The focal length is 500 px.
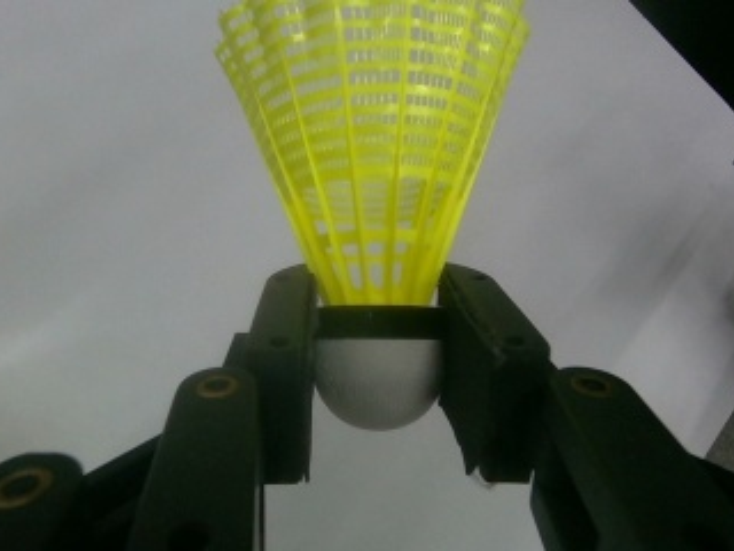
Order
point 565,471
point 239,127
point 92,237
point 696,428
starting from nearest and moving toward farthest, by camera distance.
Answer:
point 565,471
point 92,237
point 239,127
point 696,428

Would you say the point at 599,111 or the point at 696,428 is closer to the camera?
the point at 696,428

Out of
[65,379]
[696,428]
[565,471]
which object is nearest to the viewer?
[565,471]

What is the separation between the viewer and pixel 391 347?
0.298 feet

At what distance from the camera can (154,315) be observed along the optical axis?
241 millimetres

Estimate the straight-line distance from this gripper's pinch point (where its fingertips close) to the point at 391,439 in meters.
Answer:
0.17

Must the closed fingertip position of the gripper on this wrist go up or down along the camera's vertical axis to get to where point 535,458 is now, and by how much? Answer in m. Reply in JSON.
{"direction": "down", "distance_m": 0.022}

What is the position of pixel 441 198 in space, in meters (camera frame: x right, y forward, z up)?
(0.014, 0.096, 0.015)

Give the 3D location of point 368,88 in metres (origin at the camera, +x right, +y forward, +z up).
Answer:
(0.000, 0.087, 0.033)

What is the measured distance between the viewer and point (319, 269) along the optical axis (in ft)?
0.32

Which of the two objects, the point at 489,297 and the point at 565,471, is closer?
the point at 565,471

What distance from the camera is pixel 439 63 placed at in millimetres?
87

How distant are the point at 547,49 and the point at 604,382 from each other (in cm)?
38.5

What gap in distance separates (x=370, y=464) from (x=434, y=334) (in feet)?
0.61

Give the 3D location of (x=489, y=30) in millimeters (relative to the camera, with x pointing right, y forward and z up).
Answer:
(21, 89, 43)

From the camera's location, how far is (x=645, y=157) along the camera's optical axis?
1.294ft

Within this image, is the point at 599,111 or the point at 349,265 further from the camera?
the point at 599,111

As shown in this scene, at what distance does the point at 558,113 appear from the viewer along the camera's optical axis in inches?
14.86

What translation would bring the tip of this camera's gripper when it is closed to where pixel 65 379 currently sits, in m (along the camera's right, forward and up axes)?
(-0.142, 0.107, -0.042)

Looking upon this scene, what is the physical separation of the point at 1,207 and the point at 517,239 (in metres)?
0.30

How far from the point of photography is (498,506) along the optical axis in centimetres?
27.6

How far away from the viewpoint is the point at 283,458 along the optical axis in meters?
0.08

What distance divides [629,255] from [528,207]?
0.08 m

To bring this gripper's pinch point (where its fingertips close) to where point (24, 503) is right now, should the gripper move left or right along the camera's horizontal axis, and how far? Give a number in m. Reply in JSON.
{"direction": "left", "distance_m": 0.038}

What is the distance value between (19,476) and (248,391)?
1.13 inches

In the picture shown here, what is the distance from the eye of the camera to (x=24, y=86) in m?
0.25

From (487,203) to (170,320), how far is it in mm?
210
